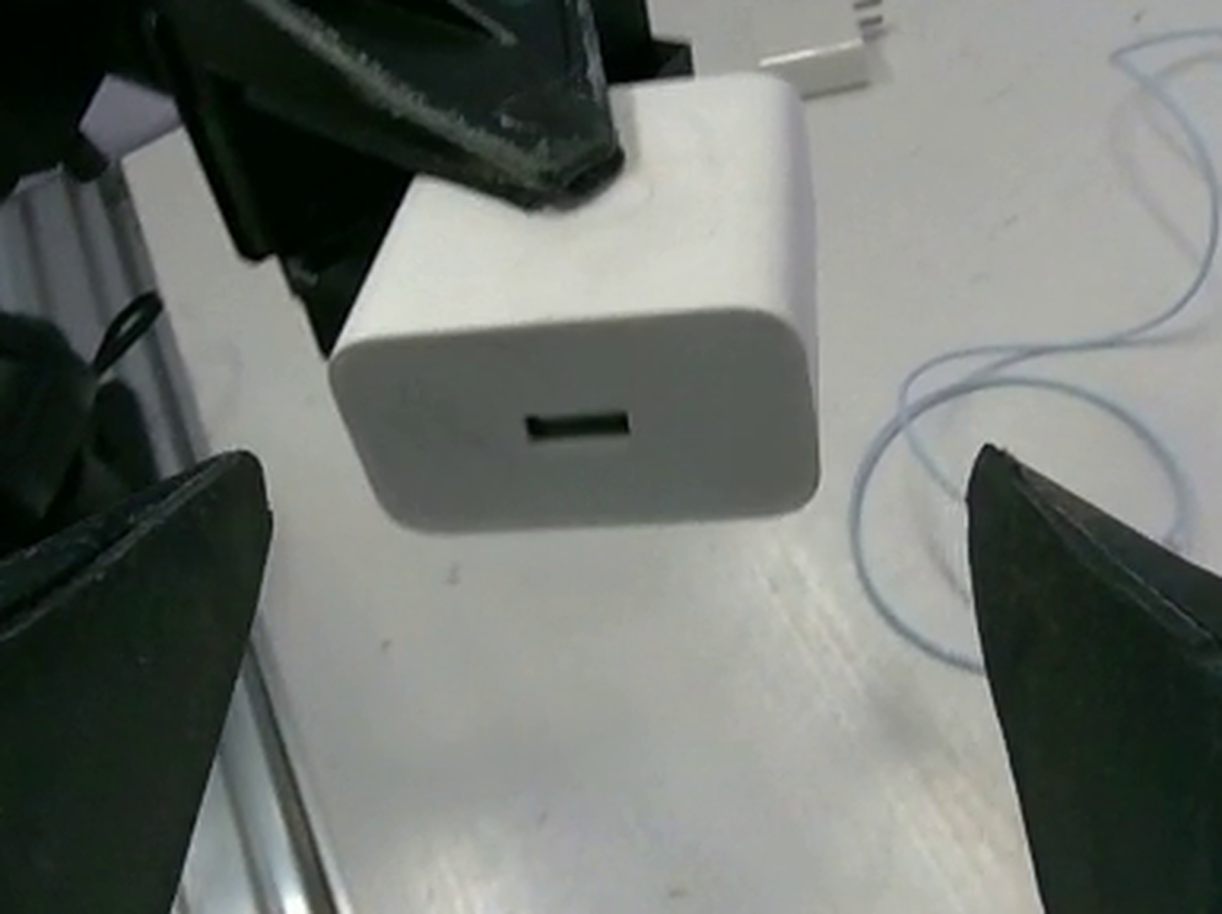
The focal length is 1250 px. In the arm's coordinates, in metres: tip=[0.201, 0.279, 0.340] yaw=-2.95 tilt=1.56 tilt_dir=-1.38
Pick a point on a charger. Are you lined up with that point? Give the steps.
Charger: pixel (601, 318)
Where the gripper would land if it went straight down: (609, 484)
Offset right in the image ~ 0.007 m
Offset up in the image ~ 0.003 m
Image right, in the arm's axes = (cos(yaw), sin(yaw)) = (cos(-2.95), sin(-2.95)) = (-0.982, -0.190)
Image up, in the arm's axes = (-sin(yaw), cos(yaw)) = (0.190, -0.982)
Move = offset right * image right + offset up * image up = 0.007 * (-0.982, -0.190) + 0.003 * (0.190, -0.982) = (-0.006, -0.004) m
Target = tip + move = (0.201, 0.279) + (-0.006, -0.004) = (0.195, 0.275) m
Length of the move = sqrt((-0.006)**2 + (-0.004)**2) = 0.007 m
Lined up (within 0.02 m)? 0.007 < 0.02, so yes
